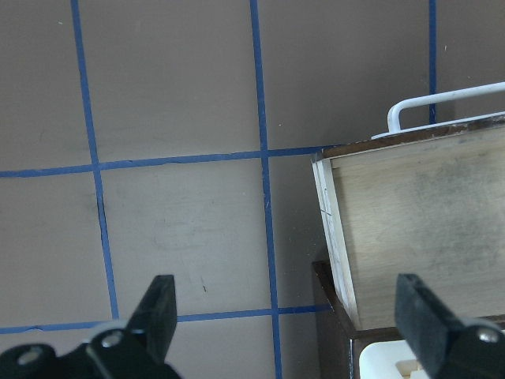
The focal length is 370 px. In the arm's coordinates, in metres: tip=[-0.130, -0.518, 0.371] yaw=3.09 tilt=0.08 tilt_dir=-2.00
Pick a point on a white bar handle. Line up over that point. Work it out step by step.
White bar handle: at (395, 114)
Where the gripper would land: (265, 182)
Offset right in the image ≈ 0.131 m
Offset up in the image ≈ 0.084 m
Image right, in the arm's axes = (cos(yaw), sin(yaw)) = (cos(3.09), sin(3.09)) = (-0.999, 0.052)
Image up, in the arm's axes = (-sin(yaw), cos(yaw)) = (-0.052, -0.999)
Move = offset right × image right + offset up × image up = 0.131 × (-0.999, 0.052) + 0.084 × (-0.052, -0.999) = (-0.135, -0.077) m
New position = tip + move = (-0.130, -0.518) + (-0.135, -0.077) = (-0.265, -0.595) m
Distance to move = √((-0.135)² + (-0.077)²) = 0.155 m
Already lined up (within 0.02 m)? 0.155 ≥ 0.02, so no
